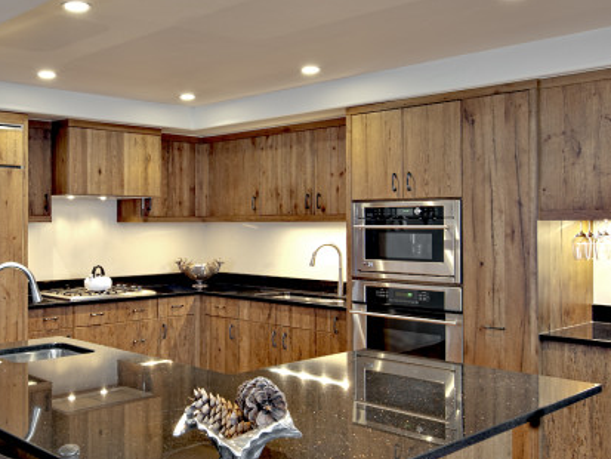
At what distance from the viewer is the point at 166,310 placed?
594 centimetres

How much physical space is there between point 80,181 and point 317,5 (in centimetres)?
291

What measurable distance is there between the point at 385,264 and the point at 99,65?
220 cm

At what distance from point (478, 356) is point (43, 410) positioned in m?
2.85

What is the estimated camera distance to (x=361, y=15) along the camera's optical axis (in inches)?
134

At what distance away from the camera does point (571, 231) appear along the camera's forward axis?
14.7 ft

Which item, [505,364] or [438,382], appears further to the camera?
[505,364]

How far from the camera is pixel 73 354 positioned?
3.37 m

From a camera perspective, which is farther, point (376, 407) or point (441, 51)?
point (441, 51)

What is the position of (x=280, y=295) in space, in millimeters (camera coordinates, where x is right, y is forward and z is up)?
(-220, 6038, -543)

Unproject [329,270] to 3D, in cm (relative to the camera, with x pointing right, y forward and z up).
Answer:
(18, 614, -34)

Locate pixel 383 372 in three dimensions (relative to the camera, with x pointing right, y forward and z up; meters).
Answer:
(0.29, 2.84, -0.54)

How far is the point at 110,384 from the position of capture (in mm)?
2602

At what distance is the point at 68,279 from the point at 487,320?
340 centimetres

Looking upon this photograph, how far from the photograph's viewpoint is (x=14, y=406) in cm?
225

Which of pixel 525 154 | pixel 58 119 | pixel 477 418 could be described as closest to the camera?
pixel 477 418

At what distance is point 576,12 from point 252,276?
387cm

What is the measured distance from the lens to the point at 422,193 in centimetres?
460

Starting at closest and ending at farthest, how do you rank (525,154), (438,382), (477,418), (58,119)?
(477,418), (438,382), (525,154), (58,119)

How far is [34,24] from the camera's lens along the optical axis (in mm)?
3265

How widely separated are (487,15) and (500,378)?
1724 mm

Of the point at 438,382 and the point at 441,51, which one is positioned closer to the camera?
the point at 438,382

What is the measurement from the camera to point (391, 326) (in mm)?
4801
